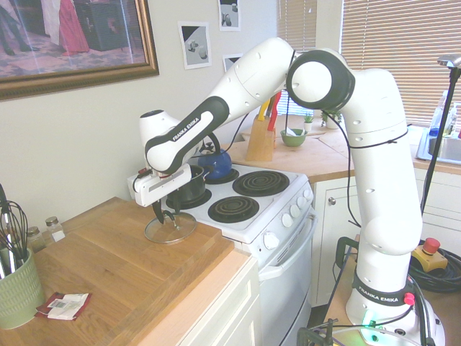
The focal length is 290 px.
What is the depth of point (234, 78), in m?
0.619
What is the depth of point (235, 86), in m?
0.619
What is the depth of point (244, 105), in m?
0.636
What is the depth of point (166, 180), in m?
0.874
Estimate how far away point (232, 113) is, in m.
0.635
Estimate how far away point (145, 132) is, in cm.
77.7
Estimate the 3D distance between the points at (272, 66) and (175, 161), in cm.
30.6
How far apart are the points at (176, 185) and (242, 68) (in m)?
0.444
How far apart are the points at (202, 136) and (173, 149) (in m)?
0.078
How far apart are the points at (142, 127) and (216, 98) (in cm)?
26.1
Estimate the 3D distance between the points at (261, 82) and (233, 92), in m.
0.066
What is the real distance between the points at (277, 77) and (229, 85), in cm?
10.4
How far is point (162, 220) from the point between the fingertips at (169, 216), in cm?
4.1
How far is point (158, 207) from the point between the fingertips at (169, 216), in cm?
7.9
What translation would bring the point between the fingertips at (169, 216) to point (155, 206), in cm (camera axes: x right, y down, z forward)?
-3.0, -4.1, -6.7
